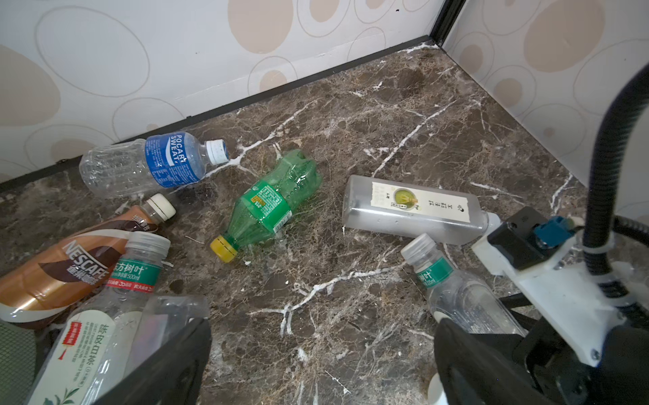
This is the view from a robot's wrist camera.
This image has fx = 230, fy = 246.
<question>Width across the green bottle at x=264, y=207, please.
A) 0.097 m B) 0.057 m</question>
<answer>B)</answer>
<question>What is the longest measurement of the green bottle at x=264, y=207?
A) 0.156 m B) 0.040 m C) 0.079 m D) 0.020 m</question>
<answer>A)</answer>
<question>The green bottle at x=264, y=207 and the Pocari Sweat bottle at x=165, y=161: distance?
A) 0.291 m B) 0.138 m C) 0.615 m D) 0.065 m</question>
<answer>B)</answer>
